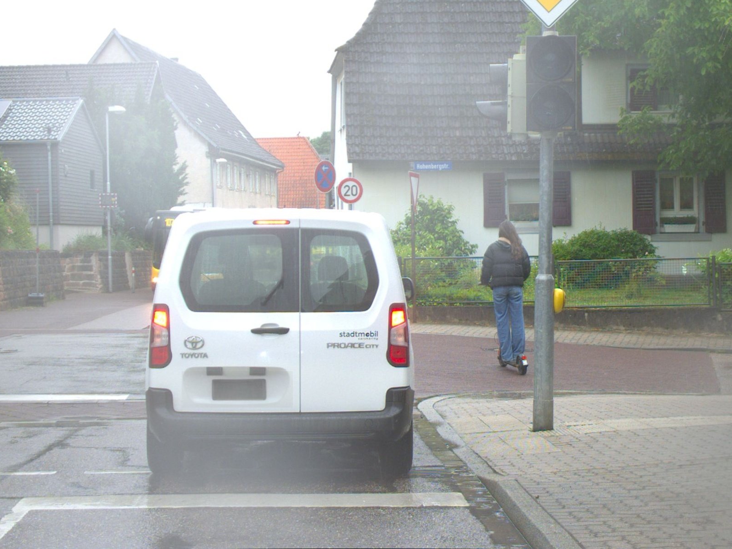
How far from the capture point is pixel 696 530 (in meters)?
7.84

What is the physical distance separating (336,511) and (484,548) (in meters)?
1.52

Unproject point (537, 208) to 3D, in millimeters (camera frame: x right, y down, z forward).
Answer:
(4049, -1538, 36941)

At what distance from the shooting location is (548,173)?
36.6 meters

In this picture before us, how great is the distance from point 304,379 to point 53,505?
1.75m

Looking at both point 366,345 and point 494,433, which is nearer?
point 366,345

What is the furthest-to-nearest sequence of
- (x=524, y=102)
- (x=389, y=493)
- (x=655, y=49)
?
(x=655, y=49) > (x=524, y=102) > (x=389, y=493)

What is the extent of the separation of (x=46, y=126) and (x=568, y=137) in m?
23.5

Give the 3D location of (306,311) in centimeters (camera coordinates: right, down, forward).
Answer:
(-38, 23, 998)

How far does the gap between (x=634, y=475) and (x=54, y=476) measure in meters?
3.88

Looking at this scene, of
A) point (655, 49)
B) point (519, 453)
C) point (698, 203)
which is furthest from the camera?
point (698, 203)

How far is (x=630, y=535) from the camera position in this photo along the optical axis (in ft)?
25.5

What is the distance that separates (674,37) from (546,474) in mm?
20530

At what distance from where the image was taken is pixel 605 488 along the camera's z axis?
931 cm

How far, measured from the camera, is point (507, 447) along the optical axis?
12.1 m

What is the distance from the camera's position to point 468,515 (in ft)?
29.6

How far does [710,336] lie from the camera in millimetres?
25418

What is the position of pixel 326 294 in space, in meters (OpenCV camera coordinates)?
(-0.25, 0.13, 10.04)

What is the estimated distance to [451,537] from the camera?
27.1ft

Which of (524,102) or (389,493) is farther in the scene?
(524,102)

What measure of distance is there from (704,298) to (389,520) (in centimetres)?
2298

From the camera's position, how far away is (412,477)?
10110 mm
